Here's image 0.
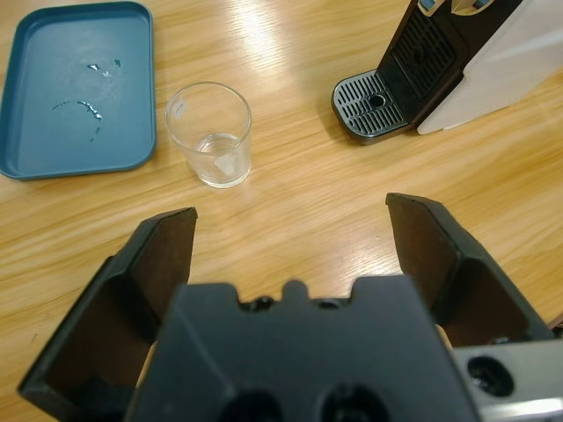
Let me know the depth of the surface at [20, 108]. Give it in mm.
~289 mm
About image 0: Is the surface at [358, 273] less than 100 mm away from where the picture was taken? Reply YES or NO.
NO
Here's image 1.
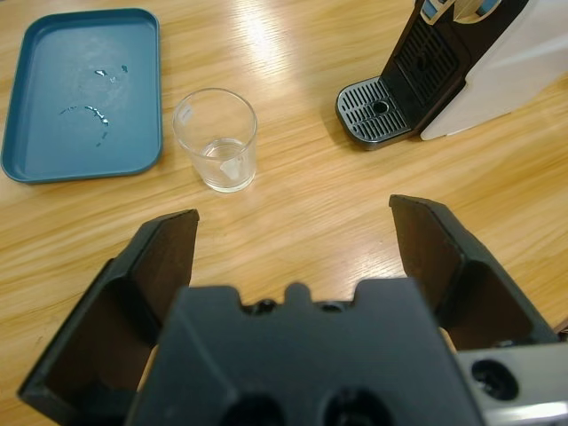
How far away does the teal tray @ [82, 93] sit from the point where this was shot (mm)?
~310 mm
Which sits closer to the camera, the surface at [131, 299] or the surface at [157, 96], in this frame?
The surface at [131, 299]
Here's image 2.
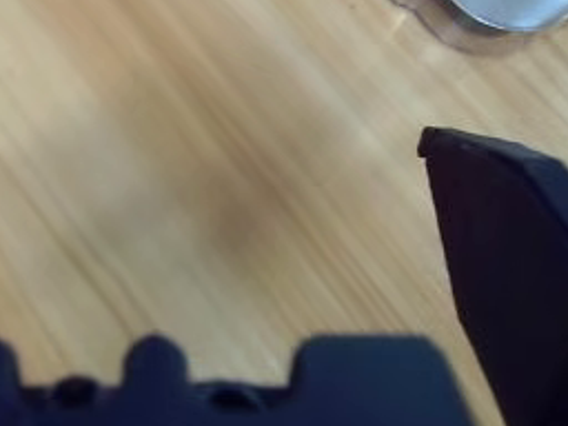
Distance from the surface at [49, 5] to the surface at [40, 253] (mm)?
~114 mm
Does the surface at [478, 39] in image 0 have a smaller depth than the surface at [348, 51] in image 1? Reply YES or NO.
YES
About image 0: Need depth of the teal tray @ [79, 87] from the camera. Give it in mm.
~303 mm
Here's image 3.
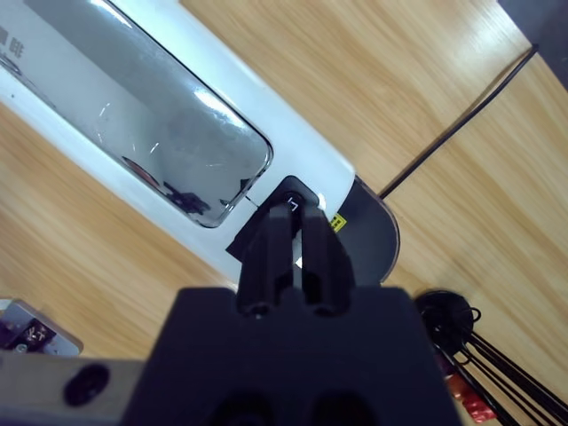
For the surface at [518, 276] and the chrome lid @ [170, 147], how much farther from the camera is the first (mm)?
~267 mm
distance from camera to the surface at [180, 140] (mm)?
~115 mm
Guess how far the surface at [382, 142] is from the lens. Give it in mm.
~336 mm
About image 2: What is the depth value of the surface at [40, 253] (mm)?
~259 mm
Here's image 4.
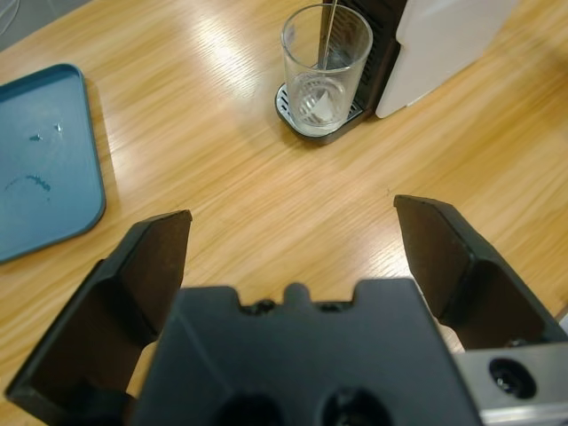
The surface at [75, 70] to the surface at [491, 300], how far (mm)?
~469 mm
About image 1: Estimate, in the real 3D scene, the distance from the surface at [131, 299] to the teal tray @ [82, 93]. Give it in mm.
~359 mm
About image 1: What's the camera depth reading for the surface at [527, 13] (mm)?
~174 mm
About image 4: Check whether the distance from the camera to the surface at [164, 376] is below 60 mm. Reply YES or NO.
YES
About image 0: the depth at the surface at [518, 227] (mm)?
~325 mm
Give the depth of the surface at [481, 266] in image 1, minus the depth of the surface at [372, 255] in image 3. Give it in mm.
-111 mm
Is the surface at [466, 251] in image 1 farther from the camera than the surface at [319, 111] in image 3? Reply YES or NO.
NO
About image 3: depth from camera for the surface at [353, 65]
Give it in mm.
~319 mm
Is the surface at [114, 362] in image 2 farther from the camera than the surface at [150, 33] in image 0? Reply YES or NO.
NO
